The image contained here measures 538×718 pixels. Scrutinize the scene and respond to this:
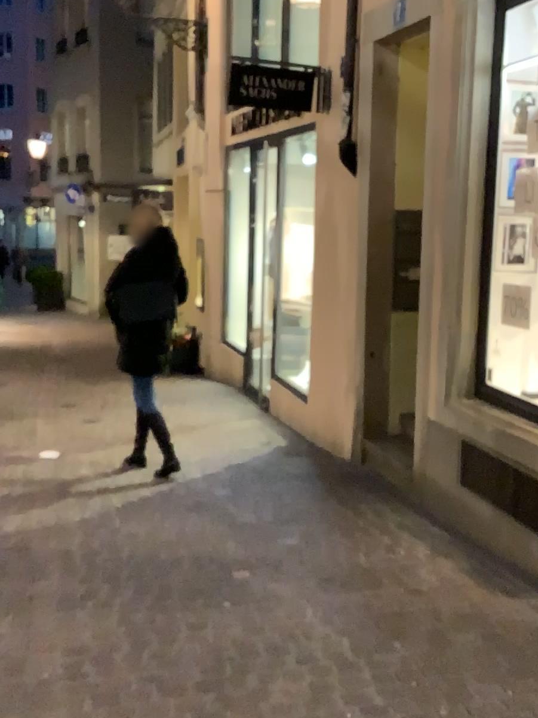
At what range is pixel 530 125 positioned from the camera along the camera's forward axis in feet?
14.4

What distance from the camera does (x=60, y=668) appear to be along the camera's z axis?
3.27m

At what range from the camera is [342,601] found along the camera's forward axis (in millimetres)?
3861

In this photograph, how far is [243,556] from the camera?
4.46 meters

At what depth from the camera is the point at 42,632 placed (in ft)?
11.7

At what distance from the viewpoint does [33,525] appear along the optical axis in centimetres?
496

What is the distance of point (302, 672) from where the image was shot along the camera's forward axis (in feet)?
10.5

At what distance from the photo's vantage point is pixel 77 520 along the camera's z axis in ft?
16.6

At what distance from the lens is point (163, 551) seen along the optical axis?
4536 mm
